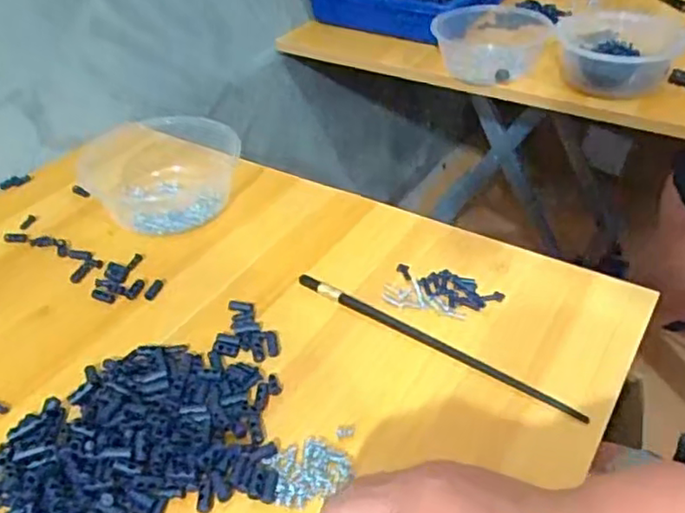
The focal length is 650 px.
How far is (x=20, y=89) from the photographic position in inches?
23.33

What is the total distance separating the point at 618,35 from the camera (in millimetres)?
747

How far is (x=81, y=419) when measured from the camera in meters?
0.400

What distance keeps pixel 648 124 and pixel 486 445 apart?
0.441 meters

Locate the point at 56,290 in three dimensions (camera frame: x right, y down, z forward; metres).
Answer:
(-0.225, 0.027, 0.507)

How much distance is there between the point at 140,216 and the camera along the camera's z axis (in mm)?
554

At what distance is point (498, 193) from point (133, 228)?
0.704 meters

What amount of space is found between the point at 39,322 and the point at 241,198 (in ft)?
0.656

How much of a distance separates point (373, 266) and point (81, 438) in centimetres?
24.3

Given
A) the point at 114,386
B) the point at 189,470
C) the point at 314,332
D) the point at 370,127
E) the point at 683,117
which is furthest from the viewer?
the point at 370,127

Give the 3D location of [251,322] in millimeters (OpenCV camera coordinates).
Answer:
(-67, 49, 472)

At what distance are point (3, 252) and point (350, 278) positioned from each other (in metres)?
0.297

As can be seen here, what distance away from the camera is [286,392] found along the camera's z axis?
0.425m

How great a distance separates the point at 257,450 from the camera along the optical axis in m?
0.389

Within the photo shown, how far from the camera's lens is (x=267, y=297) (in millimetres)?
495

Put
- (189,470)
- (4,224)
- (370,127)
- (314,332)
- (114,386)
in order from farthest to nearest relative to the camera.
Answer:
(370,127)
(4,224)
(314,332)
(114,386)
(189,470)

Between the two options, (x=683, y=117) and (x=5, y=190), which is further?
(x=683, y=117)

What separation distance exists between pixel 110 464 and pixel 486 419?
0.750 feet

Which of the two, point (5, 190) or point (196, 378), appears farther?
point (5, 190)

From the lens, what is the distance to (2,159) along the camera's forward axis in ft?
2.011

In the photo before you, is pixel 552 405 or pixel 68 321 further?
pixel 68 321

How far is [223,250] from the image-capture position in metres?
0.543

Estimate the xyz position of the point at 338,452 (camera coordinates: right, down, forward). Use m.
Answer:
(-0.002, 0.118, 0.387)
